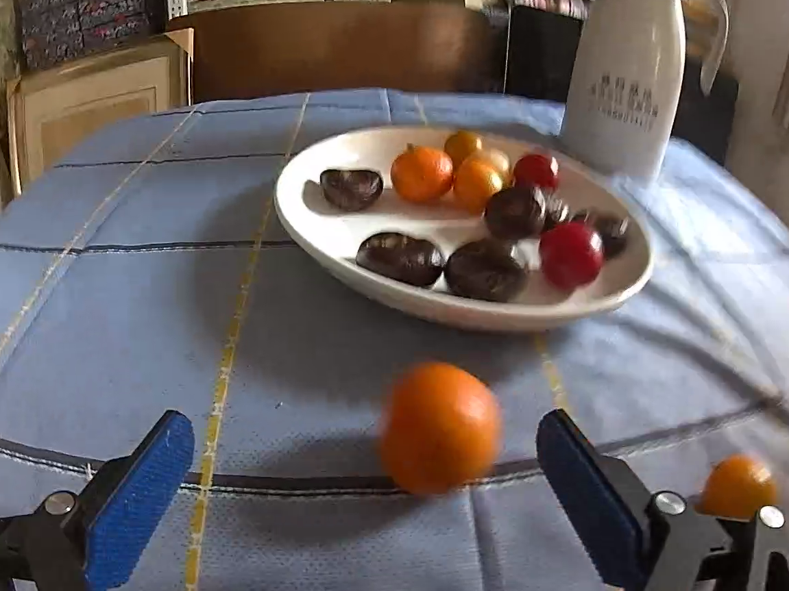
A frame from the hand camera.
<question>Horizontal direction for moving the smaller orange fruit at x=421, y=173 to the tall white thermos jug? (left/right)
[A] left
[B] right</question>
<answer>[B]</answer>
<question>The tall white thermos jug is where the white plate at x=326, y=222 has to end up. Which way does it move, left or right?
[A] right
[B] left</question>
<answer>[A]</answer>
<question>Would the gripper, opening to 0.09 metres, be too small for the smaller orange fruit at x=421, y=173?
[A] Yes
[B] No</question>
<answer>[B]</answer>
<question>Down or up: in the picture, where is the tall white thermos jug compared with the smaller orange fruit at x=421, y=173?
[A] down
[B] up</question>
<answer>[B]</answer>
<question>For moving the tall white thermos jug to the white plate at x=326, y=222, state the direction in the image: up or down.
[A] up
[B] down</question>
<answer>[B]</answer>
